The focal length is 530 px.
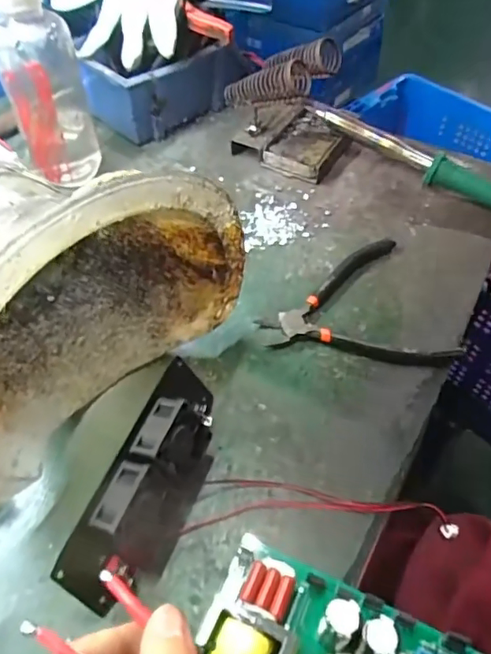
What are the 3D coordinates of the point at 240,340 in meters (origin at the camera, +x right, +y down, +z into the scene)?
(-0.004, 0.010, 0.409)

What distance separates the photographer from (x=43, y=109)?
1.526 feet

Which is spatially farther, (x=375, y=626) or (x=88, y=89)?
(x=88, y=89)

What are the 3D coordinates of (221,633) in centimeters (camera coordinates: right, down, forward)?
(-1.2, 15.1, 26.8)

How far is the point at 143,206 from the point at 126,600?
18.9 centimetres

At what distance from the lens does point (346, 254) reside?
469 mm

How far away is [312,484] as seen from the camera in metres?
0.34

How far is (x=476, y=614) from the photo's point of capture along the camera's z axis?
16.54 inches

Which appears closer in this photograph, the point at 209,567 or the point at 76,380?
the point at 209,567

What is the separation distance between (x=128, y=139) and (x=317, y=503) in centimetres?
44.4

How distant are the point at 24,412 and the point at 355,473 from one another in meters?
0.22

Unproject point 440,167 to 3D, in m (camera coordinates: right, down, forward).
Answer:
(0.187, -0.153, 0.501)

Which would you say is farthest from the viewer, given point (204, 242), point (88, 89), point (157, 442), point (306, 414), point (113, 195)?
point (88, 89)

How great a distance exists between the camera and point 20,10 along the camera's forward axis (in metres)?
0.41

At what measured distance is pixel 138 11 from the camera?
0.52 metres

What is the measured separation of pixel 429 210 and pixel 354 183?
3.09 inches

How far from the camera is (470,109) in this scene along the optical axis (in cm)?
96.3

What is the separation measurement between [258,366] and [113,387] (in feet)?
0.35

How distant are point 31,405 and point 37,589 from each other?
0.11m

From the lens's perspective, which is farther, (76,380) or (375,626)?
(76,380)

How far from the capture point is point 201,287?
37.6cm

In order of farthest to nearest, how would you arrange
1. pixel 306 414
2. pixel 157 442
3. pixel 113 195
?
pixel 306 414 > pixel 157 442 > pixel 113 195

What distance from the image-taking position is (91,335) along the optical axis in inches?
15.59
